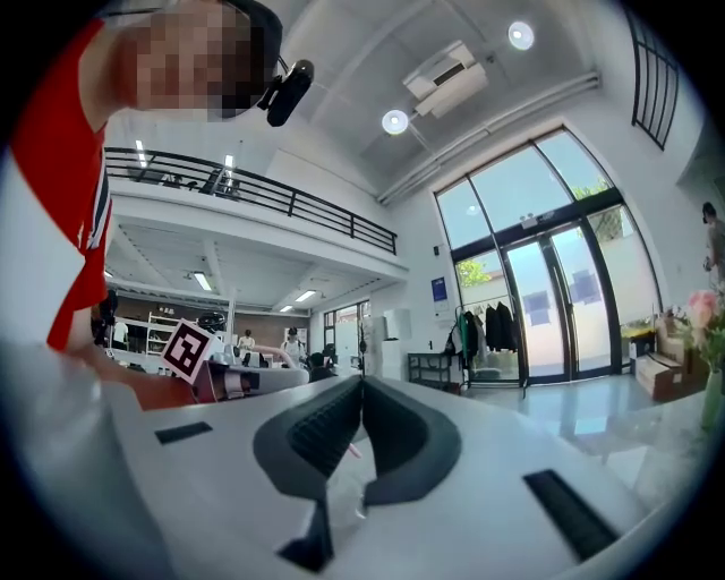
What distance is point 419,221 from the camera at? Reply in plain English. It's 3.73 metres away.
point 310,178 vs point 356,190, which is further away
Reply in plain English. That's point 356,190.
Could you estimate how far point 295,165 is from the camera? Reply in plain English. 3.25 metres, roughly.
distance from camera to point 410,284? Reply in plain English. Somewhere near 3.66 metres.
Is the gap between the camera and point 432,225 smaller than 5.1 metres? yes
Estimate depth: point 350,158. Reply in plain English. Estimated at 3.97 metres.
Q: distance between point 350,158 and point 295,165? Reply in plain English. Estimated: 1.60 metres.
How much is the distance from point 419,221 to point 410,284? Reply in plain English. Close to 1.52 metres.
